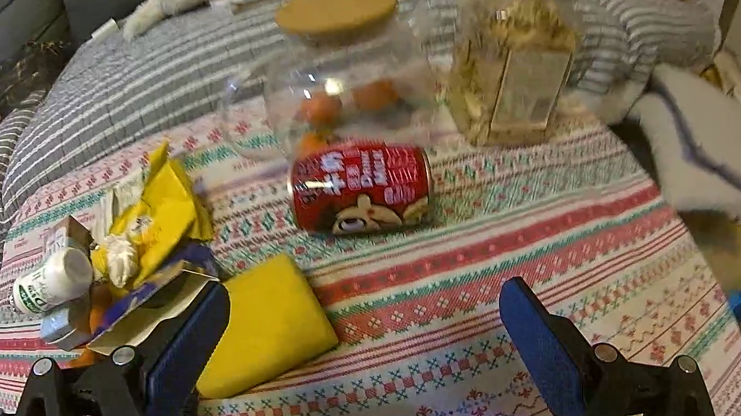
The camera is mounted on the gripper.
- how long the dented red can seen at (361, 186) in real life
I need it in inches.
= 3.3
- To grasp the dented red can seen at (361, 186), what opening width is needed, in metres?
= 0.059
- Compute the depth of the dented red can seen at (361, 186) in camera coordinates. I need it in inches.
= 7.8
